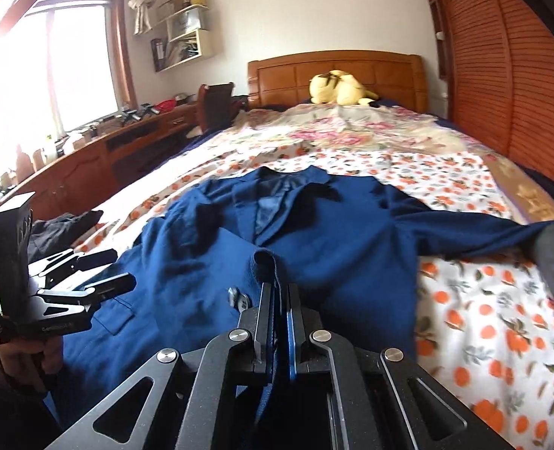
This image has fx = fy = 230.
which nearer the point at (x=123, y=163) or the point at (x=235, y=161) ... The point at (x=235, y=161)
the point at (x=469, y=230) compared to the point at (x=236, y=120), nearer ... The point at (x=469, y=230)
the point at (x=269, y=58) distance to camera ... 1.55 meters
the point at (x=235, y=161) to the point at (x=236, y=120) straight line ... 0.93 meters
